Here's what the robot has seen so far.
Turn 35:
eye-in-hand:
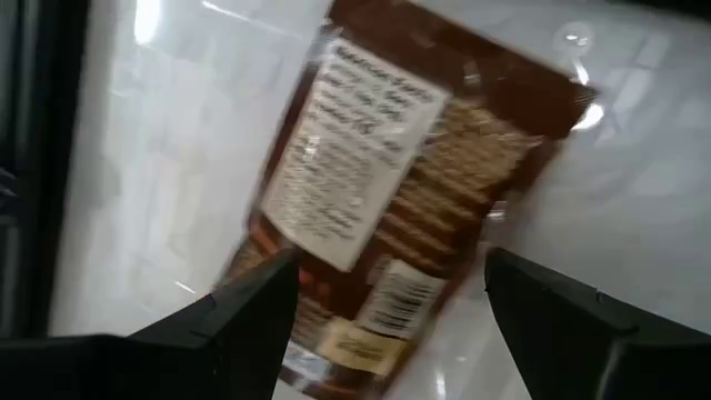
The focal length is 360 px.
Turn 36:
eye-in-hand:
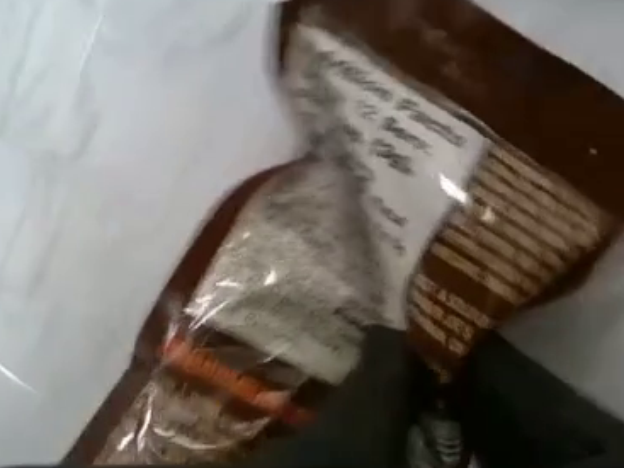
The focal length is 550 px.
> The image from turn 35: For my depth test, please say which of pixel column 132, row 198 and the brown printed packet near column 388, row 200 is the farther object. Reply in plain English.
Farther: pixel column 132, row 198
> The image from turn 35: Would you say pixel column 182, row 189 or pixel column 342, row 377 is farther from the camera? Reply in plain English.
My answer is pixel column 182, row 189.
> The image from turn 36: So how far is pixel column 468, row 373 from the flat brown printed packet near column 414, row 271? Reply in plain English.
Best guess: 20 mm.
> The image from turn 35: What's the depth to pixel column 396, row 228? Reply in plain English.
Estimated at 116 mm.
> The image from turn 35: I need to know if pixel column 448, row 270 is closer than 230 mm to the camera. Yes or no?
yes
